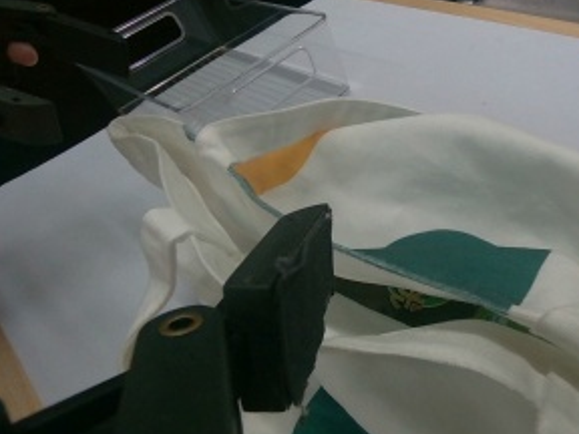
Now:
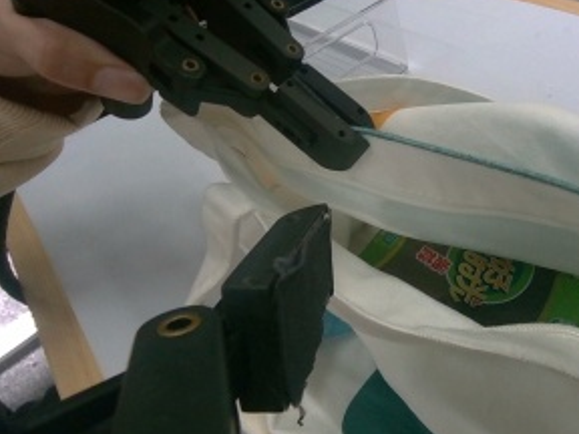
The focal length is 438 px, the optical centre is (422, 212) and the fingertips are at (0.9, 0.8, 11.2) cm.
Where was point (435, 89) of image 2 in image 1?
[372, 108]
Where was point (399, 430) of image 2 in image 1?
out of view
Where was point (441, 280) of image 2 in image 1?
[381, 289]
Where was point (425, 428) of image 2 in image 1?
out of view
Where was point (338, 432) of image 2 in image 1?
out of view
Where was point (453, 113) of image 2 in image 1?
[379, 129]
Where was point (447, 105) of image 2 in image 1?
[374, 122]
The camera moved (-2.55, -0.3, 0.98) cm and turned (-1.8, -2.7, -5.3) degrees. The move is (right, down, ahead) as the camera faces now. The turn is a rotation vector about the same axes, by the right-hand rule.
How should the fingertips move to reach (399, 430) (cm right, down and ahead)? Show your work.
Match in image 1: out of view, so can't triangulate
Depth by eye: about 20.5 cm
Right of the camera = (x - centre x) * depth / focal length = (399 - 422) * 20.5 / 438 = -1.1 cm
Down from the camera = (y - centre y) * depth / focal length = (430 - 212) * 20.5 / 438 = 10.2 cm
Offset = (right, down, depth) - fingertips = (-1.1, 10.2, 20.5) - (0.9, 0.8, 11.2) = (-2.0, 9.4, 9.3) cm
Between the fingers? no
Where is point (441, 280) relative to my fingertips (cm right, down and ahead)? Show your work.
Match in image 1: (381, 289)
Lens distortion: small
Without the rotation = (381, 289) rotated by (1.8, 2.7, 5.3) degrees = (396, 272)
Disparity in x = 396 - 441 = -45 px
Pixels from centre = 396 - 422 = -26 px
Depth = (focal length * move right - pixels from centre * move ahead) / disparity = (438 * (-2.55) - (-26) * 0.98) / (-45) = (-1116.9 - (-25.48)) / (-45) = -1091.42 / (-45) = 24.3 cm
Right of the camera = (x - centre x) * depth / focal length = (441 - 422) * 24.3 / 438 = 1.1 cm
Down from the camera = (y - centre y) * depth / focal length = (280 - 212) * 24.3 / 438 = 3.8 cm
Offset = (right, down, depth) - fingertips = (1.1, 3.8, 24.3) - (0.9, 0.8, 11.2) = (0.2, 3.0, 13.1) cm
Between the fingers? no
